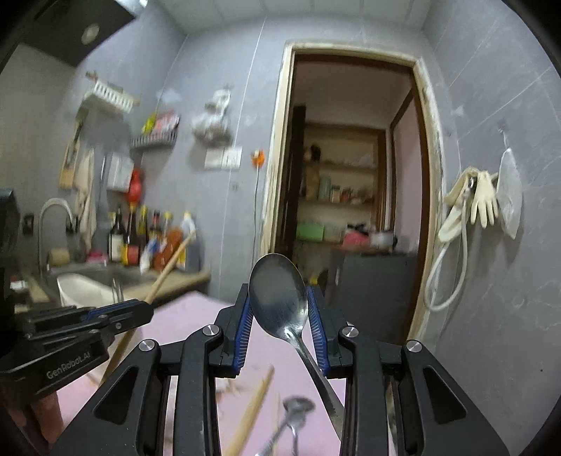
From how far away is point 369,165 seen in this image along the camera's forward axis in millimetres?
1952

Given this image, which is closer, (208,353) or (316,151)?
(208,353)

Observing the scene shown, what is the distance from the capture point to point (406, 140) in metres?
1.373

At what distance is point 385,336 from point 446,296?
0.542 metres

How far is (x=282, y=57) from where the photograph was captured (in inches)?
32.51

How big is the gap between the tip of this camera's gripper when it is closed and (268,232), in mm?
728

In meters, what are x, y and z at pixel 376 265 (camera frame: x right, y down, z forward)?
(0.543, 0.171, 1.102)

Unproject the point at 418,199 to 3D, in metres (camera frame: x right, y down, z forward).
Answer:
(0.929, -0.230, 1.197)

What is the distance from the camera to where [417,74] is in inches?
28.18

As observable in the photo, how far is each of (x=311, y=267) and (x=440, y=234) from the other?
1.541 meters

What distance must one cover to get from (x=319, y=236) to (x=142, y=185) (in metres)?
1.511

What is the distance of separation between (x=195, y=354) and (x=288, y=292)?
2.64 inches

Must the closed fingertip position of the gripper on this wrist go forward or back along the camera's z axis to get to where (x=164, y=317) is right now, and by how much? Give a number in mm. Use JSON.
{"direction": "forward", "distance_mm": 288}

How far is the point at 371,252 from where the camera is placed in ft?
3.738

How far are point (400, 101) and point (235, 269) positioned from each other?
188.5cm

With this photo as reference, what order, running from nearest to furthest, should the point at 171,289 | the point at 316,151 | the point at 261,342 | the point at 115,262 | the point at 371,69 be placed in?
1. the point at 261,342
2. the point at 171,289
3. the point at 115,262
4. the point at 371,69
5. the point at 316,151

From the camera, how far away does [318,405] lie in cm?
22.0

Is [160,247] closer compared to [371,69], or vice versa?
[160,247]

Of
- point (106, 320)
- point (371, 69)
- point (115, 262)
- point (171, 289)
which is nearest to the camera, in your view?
point (106, 320)

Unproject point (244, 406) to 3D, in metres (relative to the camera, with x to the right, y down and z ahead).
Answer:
(-0.044, 0.226, 0.215)

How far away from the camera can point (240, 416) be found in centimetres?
19.3

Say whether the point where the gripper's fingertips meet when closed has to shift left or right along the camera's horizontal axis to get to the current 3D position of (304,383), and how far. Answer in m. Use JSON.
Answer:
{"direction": "right", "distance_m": 0.039}

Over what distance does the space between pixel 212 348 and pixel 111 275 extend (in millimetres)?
901

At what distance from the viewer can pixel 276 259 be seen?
5.21 inches

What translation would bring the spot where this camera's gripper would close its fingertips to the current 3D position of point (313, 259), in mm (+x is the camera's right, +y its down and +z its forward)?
(350, 212, 1976)

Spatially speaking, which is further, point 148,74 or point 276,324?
point 148,74

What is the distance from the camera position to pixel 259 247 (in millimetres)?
855
